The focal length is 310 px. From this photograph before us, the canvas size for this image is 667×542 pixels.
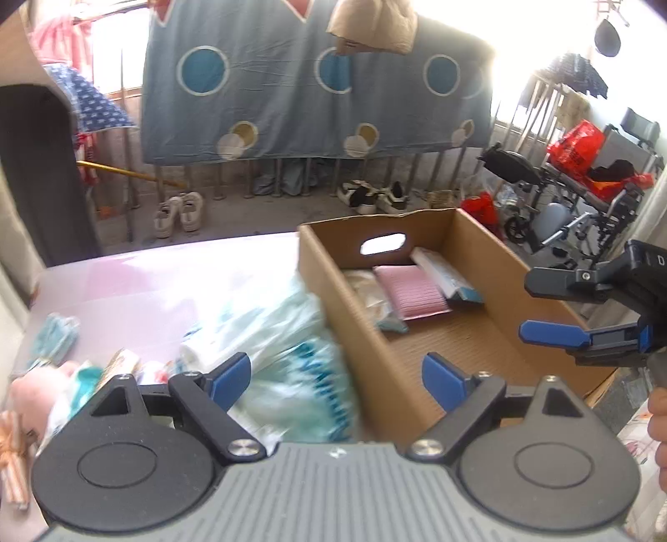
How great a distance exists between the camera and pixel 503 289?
0.439m

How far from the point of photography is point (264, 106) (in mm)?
1113

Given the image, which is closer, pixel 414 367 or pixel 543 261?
pixel 414 367

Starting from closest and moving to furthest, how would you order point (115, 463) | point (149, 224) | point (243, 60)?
point (115, 463), point (243, 60), point (149, 224)

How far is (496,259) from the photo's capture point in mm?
439

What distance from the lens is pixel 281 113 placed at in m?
1.156

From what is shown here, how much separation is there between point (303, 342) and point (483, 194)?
4.590 ft

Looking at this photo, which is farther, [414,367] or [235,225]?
[235,225]

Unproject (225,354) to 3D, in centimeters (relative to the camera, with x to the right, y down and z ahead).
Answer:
(-9.6, 6.0, 24.8)

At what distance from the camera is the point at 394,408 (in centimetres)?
24.0

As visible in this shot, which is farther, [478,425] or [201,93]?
[201,93]

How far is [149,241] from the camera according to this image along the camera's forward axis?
108.5 cm

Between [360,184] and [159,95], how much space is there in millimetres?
1005

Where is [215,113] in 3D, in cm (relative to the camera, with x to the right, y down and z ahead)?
(-50.3, -69.5, 106.5)

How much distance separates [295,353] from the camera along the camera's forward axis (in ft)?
0.875

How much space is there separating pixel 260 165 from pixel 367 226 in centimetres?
113.5

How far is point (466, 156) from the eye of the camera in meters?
1.558

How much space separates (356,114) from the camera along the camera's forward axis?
123.4cm

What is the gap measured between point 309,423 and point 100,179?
148.3cm

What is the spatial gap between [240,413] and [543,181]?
1732mm

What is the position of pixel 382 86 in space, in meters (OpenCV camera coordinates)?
(0.191, -0.868, 1.166)

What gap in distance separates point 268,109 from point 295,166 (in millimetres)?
325

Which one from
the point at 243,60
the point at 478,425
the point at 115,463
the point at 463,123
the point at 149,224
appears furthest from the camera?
the point at 463,123
